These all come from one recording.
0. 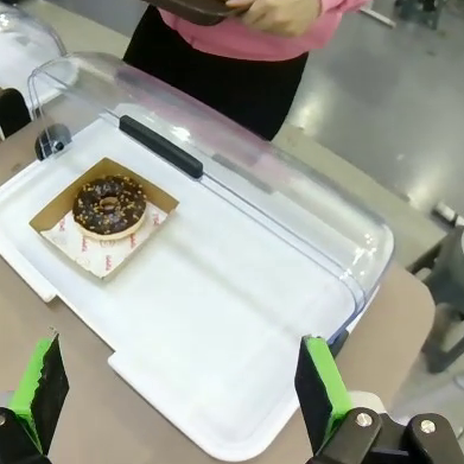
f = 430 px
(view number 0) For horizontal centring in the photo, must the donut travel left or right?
Right
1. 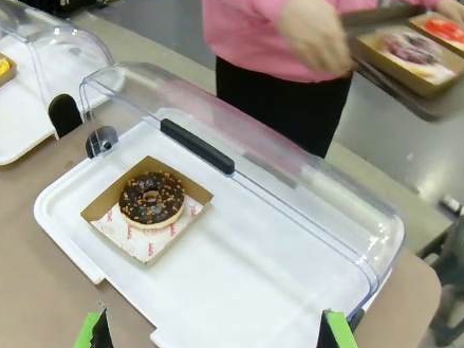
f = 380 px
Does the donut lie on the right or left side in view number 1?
Left
